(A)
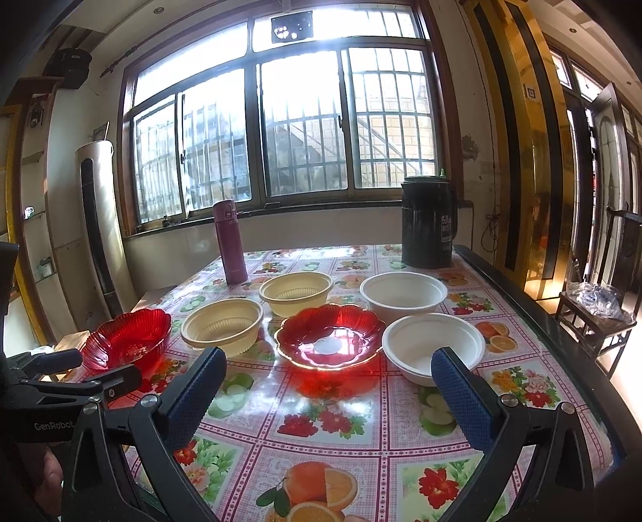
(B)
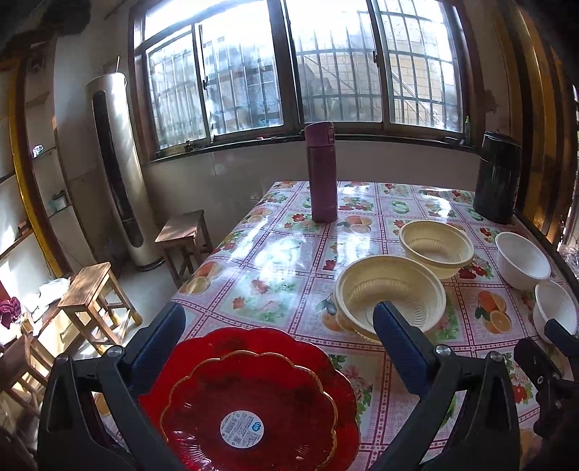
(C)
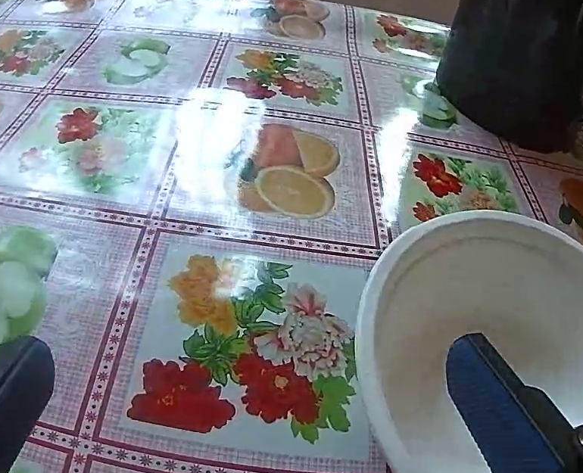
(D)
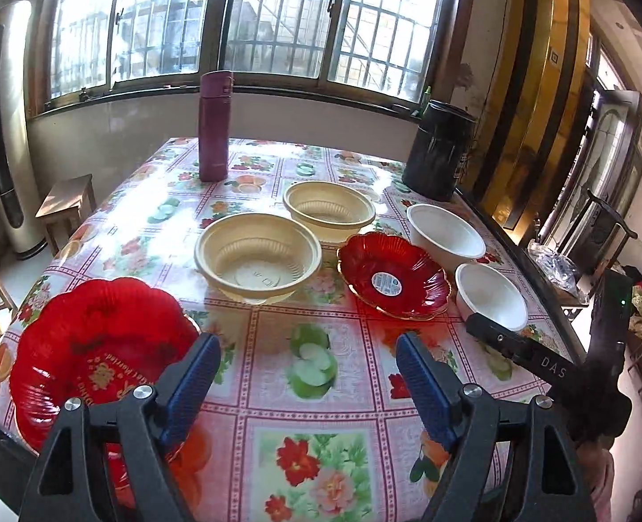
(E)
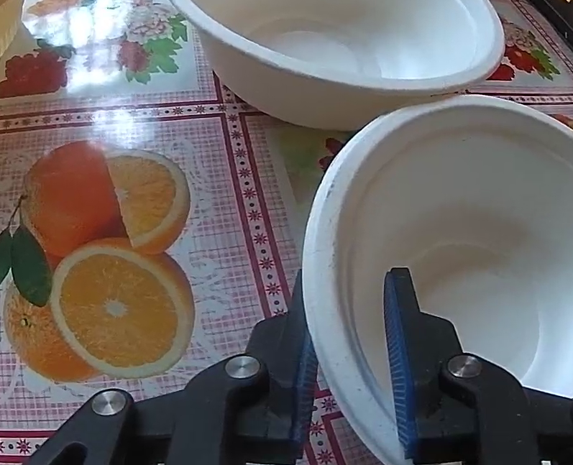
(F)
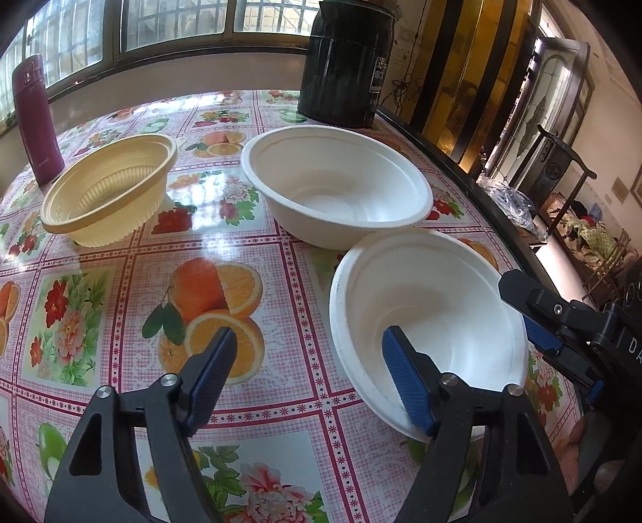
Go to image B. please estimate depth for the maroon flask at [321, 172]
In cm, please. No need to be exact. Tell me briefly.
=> Around 44 cm.
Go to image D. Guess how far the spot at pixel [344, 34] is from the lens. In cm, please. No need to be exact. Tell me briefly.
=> Roughly 112 cm.
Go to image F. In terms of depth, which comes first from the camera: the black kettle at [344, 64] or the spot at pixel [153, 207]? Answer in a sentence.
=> The closer one is the spot at pixel [153, 207].
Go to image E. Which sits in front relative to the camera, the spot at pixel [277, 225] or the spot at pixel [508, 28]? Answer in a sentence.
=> The nearer one is the spot at pixel [277, 225].
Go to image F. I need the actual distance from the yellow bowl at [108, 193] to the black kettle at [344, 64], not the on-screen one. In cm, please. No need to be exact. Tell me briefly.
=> ~38 cm
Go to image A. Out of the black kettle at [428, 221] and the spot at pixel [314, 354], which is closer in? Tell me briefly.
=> Closer: the spot at pixel [314, 354]
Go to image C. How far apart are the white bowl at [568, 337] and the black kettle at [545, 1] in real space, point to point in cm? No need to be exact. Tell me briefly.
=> Somewhere around 25 cm.
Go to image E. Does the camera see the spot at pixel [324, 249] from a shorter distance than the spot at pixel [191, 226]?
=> yes
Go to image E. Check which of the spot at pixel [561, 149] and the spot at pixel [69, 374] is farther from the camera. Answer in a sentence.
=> The spot at pixel [561, 149] is further away.
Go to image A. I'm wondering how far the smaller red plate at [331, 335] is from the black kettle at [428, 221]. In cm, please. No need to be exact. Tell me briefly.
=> roughly 41 cm
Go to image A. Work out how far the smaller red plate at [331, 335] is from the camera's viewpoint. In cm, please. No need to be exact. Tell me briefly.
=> 39 cm or so.
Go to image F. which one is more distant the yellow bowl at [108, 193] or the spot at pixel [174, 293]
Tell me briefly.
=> The yellow bowl at [108, 193].
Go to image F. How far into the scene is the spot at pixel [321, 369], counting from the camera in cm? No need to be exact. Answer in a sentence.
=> I'd estimate 13 cm.
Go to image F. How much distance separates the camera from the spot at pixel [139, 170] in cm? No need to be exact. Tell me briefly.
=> 20 cm, roughly.
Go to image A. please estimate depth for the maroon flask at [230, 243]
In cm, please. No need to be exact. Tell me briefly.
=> About 61 cm.
